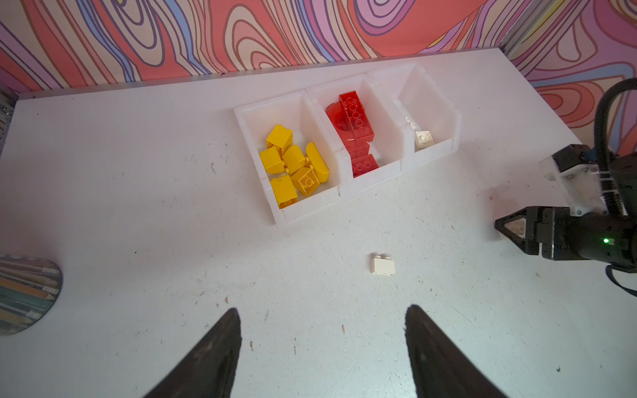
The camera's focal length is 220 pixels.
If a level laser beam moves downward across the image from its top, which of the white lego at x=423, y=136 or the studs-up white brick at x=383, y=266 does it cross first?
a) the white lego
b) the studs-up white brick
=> a) the white lego
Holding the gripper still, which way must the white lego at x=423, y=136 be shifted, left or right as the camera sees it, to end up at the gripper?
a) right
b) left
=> b) left
